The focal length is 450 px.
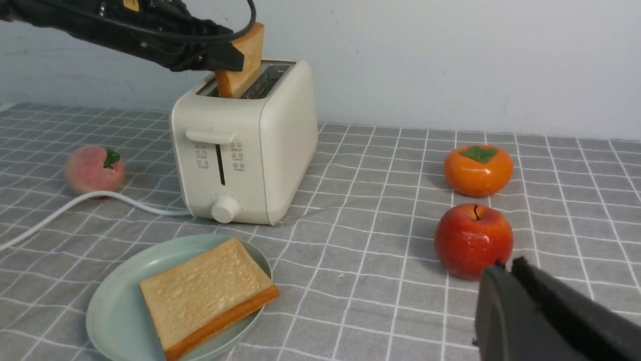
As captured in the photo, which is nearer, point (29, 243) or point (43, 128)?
point (29, 243)

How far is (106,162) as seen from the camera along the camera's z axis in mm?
644

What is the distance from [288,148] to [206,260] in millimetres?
183

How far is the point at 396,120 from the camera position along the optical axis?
0.856 m

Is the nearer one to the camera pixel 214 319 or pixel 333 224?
pixel 214 319

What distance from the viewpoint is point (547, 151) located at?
0.750m

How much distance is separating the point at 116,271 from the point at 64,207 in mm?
206

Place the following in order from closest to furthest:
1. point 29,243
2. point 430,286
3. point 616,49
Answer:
point 430,286
point 29,243
point 616,49

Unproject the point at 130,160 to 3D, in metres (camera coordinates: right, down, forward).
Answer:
(-0.342, -0.049, 0.781)

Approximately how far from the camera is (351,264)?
0.533 meters

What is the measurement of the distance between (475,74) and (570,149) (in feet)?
0.651

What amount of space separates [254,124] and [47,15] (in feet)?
0.680

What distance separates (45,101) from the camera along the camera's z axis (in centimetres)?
102.0

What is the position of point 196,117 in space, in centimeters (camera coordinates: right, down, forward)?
(-15.0, -8.0, 50.9)

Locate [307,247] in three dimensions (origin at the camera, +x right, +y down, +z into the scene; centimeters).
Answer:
(-2.9, 7.3, 56.2)

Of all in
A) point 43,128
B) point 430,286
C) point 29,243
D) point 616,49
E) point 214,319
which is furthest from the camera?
point 43,128

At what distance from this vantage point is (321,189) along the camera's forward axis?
0.678 m

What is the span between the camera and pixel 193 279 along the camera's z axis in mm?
459

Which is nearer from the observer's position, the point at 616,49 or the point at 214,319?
the point at 214,319

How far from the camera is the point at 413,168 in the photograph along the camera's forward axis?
722mm

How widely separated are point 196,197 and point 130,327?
0.174m

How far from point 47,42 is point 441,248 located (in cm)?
90.6

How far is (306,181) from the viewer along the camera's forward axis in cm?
70.0
